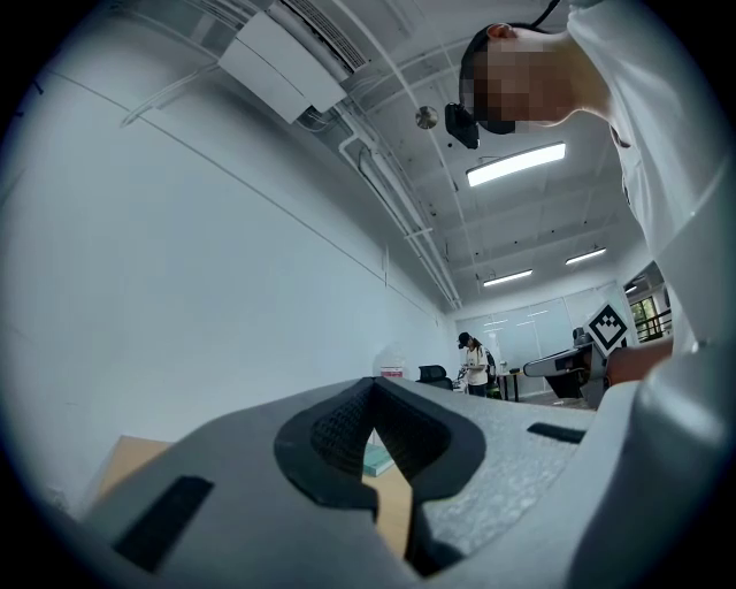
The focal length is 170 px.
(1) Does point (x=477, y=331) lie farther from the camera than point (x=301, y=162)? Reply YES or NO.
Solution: YES.
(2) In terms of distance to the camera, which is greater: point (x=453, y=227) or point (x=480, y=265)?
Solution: point (x=480, y=265)
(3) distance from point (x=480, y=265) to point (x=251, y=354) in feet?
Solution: 17.1
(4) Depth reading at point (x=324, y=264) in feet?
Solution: 4.5
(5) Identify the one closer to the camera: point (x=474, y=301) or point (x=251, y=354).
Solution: point (x=251, y=354)
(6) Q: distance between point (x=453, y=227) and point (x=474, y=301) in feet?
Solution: 8.9
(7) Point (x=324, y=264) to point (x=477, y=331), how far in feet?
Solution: 16.0
